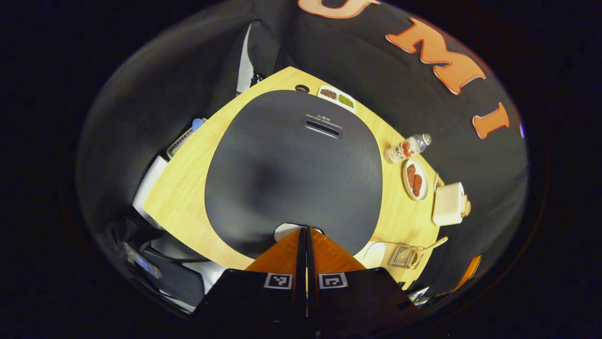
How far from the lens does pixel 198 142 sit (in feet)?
1.063

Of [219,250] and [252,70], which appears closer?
[219,250]

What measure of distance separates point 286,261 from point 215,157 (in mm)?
123

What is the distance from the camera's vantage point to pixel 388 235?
0.383 meters

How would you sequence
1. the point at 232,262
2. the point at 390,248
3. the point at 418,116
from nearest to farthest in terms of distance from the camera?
the point at 232,262 < the point at 390,248 < the point at 418,116

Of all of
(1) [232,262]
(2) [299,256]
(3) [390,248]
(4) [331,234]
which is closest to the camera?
(2) [299,256]

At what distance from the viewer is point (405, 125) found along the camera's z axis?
565mm

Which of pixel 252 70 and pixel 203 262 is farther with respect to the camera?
pixel 252 70

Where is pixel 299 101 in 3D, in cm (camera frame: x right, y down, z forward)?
(-0.3, -11.1, 19.1)

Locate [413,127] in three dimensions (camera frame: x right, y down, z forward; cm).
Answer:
(53.3, -23.7, 54.5)

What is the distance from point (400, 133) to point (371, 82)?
33.2cm

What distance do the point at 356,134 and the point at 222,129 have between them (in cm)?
34.3

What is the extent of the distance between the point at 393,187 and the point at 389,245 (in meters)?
0.229

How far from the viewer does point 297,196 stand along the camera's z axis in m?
0.147

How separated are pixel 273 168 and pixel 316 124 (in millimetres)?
87

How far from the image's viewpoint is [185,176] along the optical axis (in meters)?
0.288

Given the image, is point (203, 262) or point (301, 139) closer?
point (301, 139)

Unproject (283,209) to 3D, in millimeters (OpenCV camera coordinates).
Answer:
(-17, 41, 138)

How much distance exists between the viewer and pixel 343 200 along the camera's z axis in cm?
16.0

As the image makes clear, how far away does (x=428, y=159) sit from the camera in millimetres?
582

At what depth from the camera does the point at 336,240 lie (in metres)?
0.142

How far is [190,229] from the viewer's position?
251 mm

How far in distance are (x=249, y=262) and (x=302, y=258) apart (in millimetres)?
271
